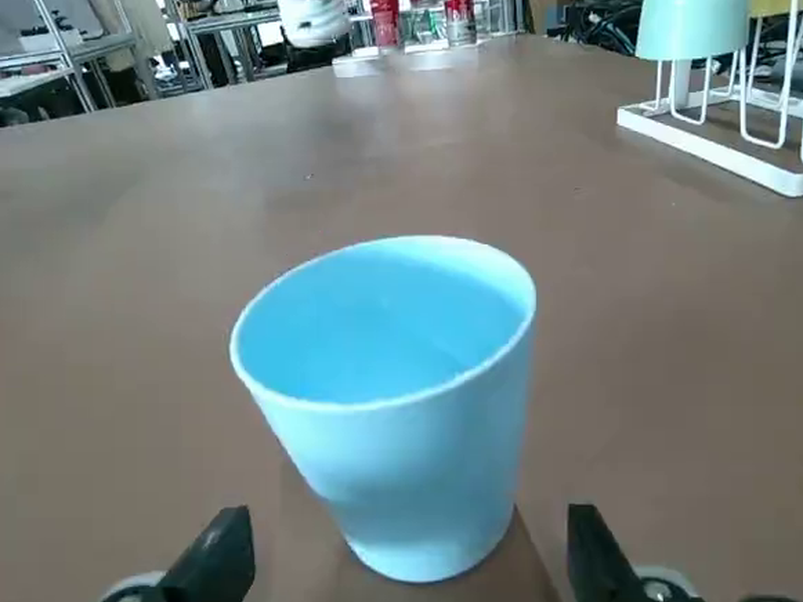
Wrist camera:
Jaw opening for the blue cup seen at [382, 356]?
6.6 centimetres
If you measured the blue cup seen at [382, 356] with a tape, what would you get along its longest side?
9.7 centimetres
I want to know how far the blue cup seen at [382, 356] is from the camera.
17.7 centimetres
